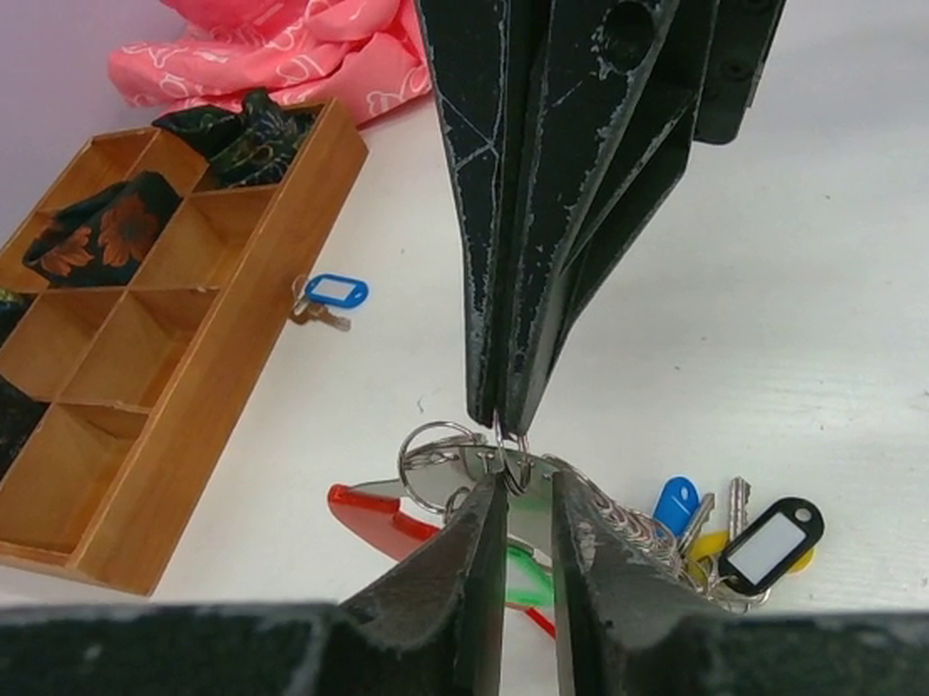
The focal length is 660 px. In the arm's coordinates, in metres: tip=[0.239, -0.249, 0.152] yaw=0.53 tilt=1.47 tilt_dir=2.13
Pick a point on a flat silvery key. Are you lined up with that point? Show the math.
Flat silvery key: at (481, 459)
Where the gripper would land if lowered straight down: (527, 484)
Error right in the image ≈ -0.008 m
Error up in the image ≈ 0.004 m
Image right, in the arm's axes = (cos(yaw), sin(yaw)) = (cos(0.53), sin(0.53)) = (0.863, 0.506)
Image up, in the arm's axes = (-sin(yaw), cos(yaw)) = (-0.506, 0.863)
Move = error right * image right + error up * image up = -0.008 * (0.863, 0.506) + 0.004 * (-0.506, 0.863) = (-0.009, -0.001) m
Goal = tip + move = (0.239, -0.249) + (-0.009, -0.001) = (0.230, -0.250) m
Length of the move = sqrt((-0.009)^2 + (-0.001)^2) = 0.009 m
Lined up (within 0.02 m)? 0.009 < 0.02, so yes
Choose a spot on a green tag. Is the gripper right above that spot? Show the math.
Green tag: at (528, 578)
Where the gripper would land if lowered straight down: (527, 484)
Error right in the image ≈ -0.015 m
Error up in the image ≈ -0.008 m
Image right, in the arm's axes = (cos(yaw), sin(yaw)) = (cos(0.53), sin(0.53)) = (0.863, 0.506)
Image up, in the arm's axes = (-sin(yaw), cos(yaw)) = (-0.506, 0.863)
Move = error right * image right + error up * image up = -0.015 * (0.863, 0.506) + (-0.008) * (-0.506, 0.863) = (-0.009, -0.014) m
Goal = tip + move = (0.239, -0.249) + (-0.009, -0.014) = (0.230, -0.263) m
Length of the move = sqrt((-0.009)^2 + (-0.014)^2) = 0.017 m
Lined up (within 0.02 m)? 0.017 < 0.02, so yes
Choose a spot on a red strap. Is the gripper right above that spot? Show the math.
Red strap: at (374, 516)
Where the gripper would land if lowered straight down: (527, 484)
Error right in the image ≈ -0.052 m
Error up in the image ≈ 0.008 m, after correcting for the viewing angle (in raw pixels, the point is below the landing spot)
Image right, in the arm's axes = (cos(yaw), sin(yaw)) = (cos(0.53), sin(0.53)) = (0.863, 0.506)
Image up, in the arm's axes = (-sin(yaw), cos(yaw)) = (-0.506, 0.863)
Move = error right * image right + error up * image up = -0.052 * (0.863, 0.506) + 0.008 * (-0.506, 0.863) = (-0.049, -0.019) m
Goal = tip + move = (0.239, -0.249) + (-0.049, -0.019) = (0.190, -0.268) m
Length of the move = sqrt((-0.049)^2 + (-0.019)^2) = 0.053 m
Lined up (within 0.02 m)? 0.053 >= 0.02, so no
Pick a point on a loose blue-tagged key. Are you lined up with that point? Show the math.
Loose blue-tagged key: at (332, 293)
Where the gripper would land if lowered straight down: (527, 484)
Error right in the image ≈ -0.179 m
Error up in the image ≈ 0.224 m
Image right, in the arm's axes = (cos(yaw), sin(yaw)) = (cos(0.53), sin(0.53)) = (0.863, 0.506)
Image up, in the arm's axes = (-sin(yaw), cos(yaw)) = (-0.506, 0.863)
Move = error right * image right + error up * image up = -0.179 * (0.863, 0.506) + 0.224 * (-0.506, 0.863) = (-0.268, 0.103) m
Goal = tip + move = (0.239, -0.249) + (-0.268, 0.103) = (-0.029, -0.146) m
Length of the move = sqrt((-0.268)^2 + 0.103^2) = 0.287 m
Lined up (within 0.02 m)? 0.287 >= 0.02, so no
